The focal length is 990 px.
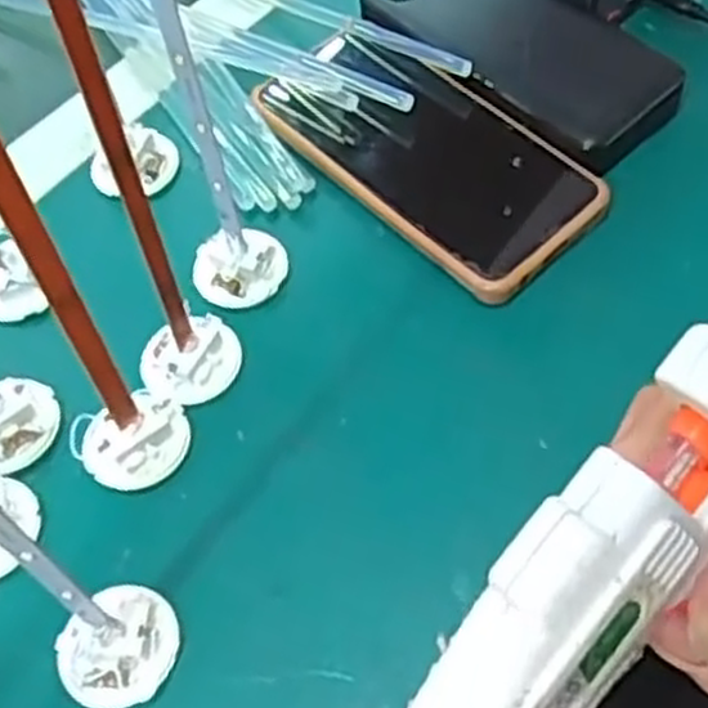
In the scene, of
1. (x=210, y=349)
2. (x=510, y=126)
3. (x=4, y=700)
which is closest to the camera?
(x=4, y=700)

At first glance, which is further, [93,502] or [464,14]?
[464,14]

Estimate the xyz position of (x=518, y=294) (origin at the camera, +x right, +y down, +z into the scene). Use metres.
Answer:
(0.068, -0.025, 0.410)

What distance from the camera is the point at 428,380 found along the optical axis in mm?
397

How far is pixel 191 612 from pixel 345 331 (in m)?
0.12

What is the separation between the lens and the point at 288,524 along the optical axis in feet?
1.23

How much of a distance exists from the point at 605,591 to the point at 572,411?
0.18 metres

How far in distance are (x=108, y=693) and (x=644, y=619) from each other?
0.646 feet

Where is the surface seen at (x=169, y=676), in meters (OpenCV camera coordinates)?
(-0.060, 0.105, 0.344)

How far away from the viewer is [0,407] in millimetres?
386

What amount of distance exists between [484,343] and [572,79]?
0.446ft

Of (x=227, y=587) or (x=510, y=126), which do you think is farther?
(x=510, y=126)

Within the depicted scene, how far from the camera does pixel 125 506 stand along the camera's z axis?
377mm

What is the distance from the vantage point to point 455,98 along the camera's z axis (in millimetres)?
463

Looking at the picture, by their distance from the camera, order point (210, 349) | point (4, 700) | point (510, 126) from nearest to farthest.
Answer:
point (4, 700) → point (210, 349) → point (510, 126)

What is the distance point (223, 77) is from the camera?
468 millimetres

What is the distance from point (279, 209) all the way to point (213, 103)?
67mm

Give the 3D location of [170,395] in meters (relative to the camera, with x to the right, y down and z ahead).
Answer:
(-0.070, 0.016, 0.394)

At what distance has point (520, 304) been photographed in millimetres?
409

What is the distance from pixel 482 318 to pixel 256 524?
0.12 m

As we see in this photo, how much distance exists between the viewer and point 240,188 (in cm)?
44.7

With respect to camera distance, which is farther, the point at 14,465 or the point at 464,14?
the point at 464,14

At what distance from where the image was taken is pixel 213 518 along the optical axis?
0.38 m
